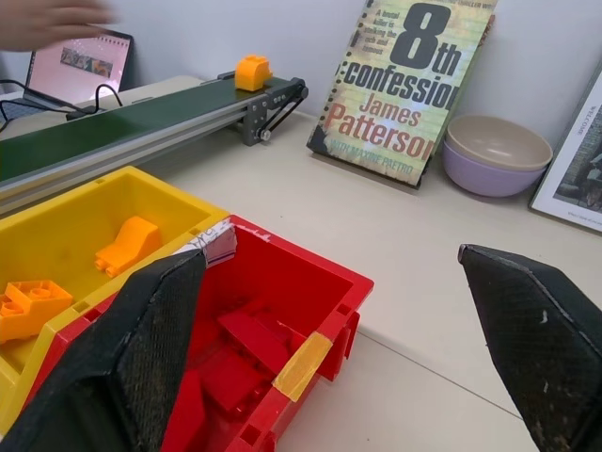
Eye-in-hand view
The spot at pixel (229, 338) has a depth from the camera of 10.2 inches.
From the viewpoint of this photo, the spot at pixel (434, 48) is 19.4 inches away.
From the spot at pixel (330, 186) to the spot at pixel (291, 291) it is 10.2 inches.
